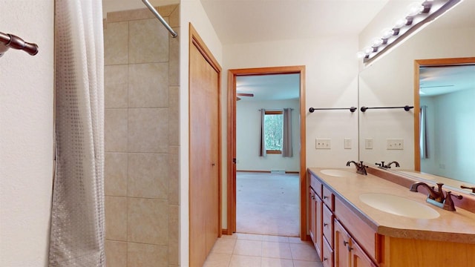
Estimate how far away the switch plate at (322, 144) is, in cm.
237.3
